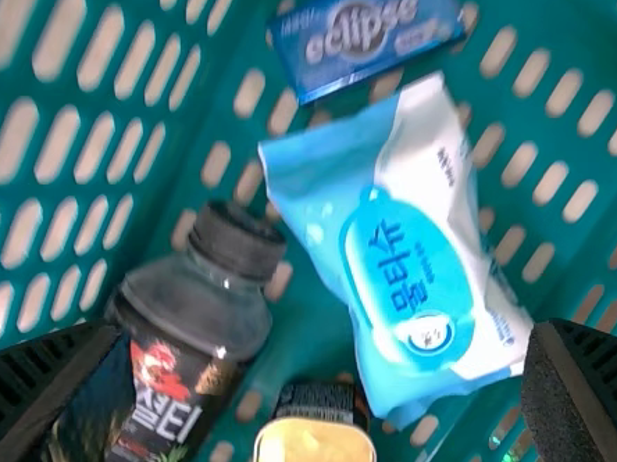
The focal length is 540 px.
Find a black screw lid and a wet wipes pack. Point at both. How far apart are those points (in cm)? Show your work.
Black screw lid: pixel (228, 236), depth ≈ 21.8 cm
Wet wipes pack: pixel (373, 187), depth ≈ 21.0 cm
Offset in the image plane ≈ 6.1 cm
Depth offset = 21.8 − 21.0 = 0.8 cm
Distance = √(offset in the image plane² + depth offset²) = √(6.1² + 0.8²) = 6.2 cm
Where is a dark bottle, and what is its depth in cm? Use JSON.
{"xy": [193, 312], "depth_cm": 21.9}
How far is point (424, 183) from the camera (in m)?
0.208
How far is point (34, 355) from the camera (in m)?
0.099
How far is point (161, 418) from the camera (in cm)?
22.4
